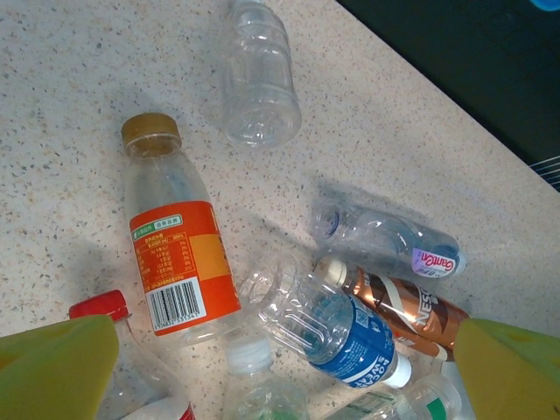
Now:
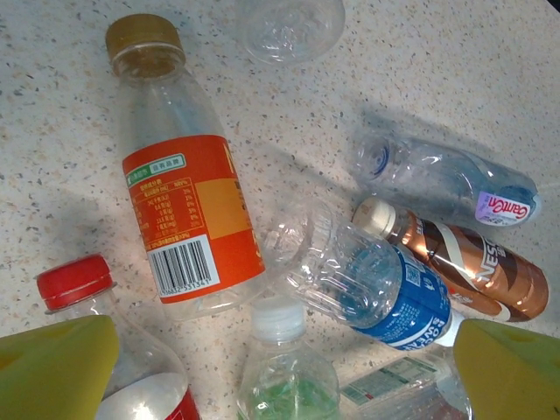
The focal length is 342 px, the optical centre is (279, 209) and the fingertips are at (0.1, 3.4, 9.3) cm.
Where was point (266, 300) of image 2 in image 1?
[239, 340]
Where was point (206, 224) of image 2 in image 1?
[196, 268]
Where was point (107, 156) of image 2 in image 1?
[112, 217]
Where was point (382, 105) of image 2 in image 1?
[335, 180]
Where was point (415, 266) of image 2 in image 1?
[364, 311]
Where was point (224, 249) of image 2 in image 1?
[210, 289]
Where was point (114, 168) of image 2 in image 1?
[117, 226]
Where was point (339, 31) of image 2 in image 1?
[299, 125]
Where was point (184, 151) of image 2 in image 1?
[181, 213]
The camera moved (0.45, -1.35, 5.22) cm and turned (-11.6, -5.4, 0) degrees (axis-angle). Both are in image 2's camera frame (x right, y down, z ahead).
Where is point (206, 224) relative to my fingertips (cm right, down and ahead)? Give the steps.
Match in image 1: (196, 268)
Lens distortion: small
Without the rotation = (196, 268) rotated by (11.6, 5.4, 0) degrees = (230, 198)
Disparity in y = 198 - 224 = -26 px
Pixels from centre = 198 - 209 = -11 px
Depth = (focal length × move down - pixels from centre × move ahead) / disparity = (342 × (-1.35) - (-11) × 5.22) / (-26) = (-461.7 - (-57.42)) / (-26) = -404.28 / (-26) = 15.5 cm
Right of the camera = (x - centre x) × depth / focal length = (206 - 279) × 15.5 / 342 = -3.3 cm
Down from the camera = (y - centre y) × depth / focal length = (224 - 209) × 15.5 / 342 = 0.7 cm
From the fingertips = (right, down, depth) - fingertips = (-3.3, 0.7, 15.5) - (0.1, 3.4, 9.3) = (-3.4, -2.7, 6.2) cm
Between the fingers? no
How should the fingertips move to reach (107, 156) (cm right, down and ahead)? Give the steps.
Match in image 1: (112, 217)
Lens distortion: small
Without the rotation = (112, 217) rotated by (11.6, 5.4, 0) degrees = (148, 148)
Disparity in x = 148 - 107 = 41 px
Pixels from centre = 148 - 279 = -131 px
Depth = (focal length × move right - pixels from centre × move ahead) / disparity = (342 × 0.45 - (-131) × 5.22) / 41 = (153.9 - (-683.82)) / 41 = 837.72 / 41 = 20.4 cm
Right of the camera = (x - centre x) × depth / focal length = (107 - 279) × 20.4 / 342 = -10.3 cm
Down from the camera = (y - centre y) × depth / focal length = (156 - 209) × 20.4 / 342 = -3.2 cm
From the fingertips = (right, down, depth) - fingertips = (-10.3, -3.2, 20.4) - (0.1, 3.4, 9.3) = (-10.4, -6.6, 11.1) cm
Between the fingers? no
